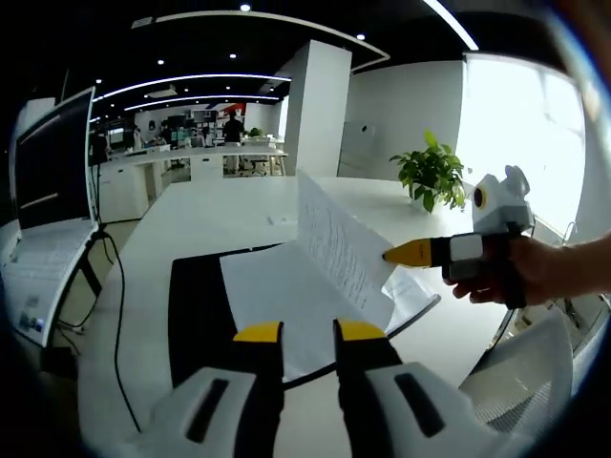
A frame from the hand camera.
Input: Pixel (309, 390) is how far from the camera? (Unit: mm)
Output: roughly 186 millimetres
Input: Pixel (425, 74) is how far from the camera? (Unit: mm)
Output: roughly 1894 millimetres
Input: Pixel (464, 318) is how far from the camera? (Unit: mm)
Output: roughly 285 millimetres
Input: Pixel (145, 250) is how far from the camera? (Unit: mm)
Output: roughly 381 millimetres
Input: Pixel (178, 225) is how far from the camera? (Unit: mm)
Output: roughly 511 millimetres
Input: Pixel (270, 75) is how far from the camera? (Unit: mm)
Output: roughly 4061 millimetres
